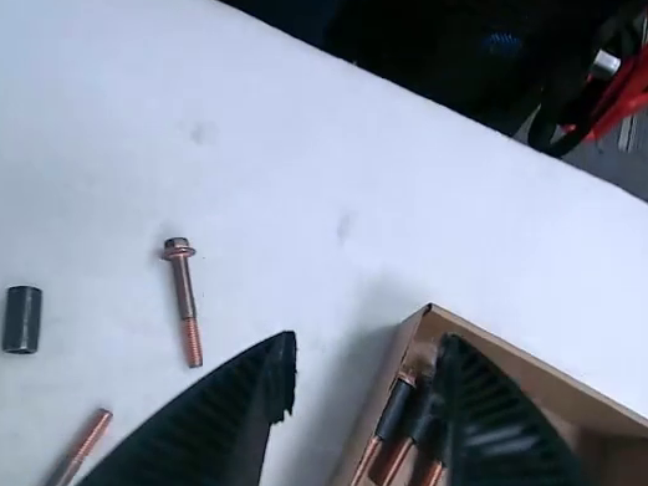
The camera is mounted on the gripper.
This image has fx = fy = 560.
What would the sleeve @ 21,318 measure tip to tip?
I'd put the sleeve @ 21,318 at 1.4 inches.
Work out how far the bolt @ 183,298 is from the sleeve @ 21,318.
3.1 inches
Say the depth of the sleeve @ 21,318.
Approximately 11.3 inches.
